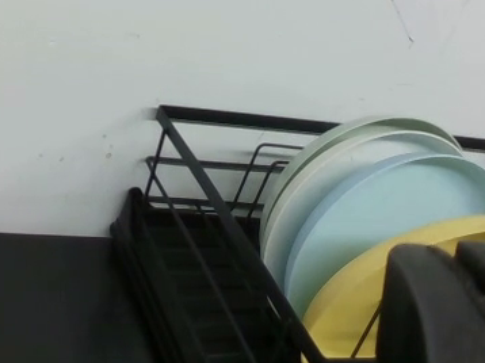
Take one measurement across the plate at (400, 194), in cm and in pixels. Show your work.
Actual span ≈ 17.2 cm
Edge pixels: (287, 263), (482, 169)
Span in pixels = √((482 - 287)² + (263 - 169)²) = 216 px
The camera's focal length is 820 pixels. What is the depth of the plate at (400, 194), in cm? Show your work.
Distance = focal length × actual span / span in pixels = 820 × 17.2 / 216 = 65.3 cm
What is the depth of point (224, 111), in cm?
72.7
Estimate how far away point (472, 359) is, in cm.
8.1
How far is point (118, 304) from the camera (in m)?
0.663
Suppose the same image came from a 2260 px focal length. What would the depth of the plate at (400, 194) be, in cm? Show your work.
Distance = focal length × actual span / span in pixels = 2260 × 17.2 / 216 = 180.0 cm
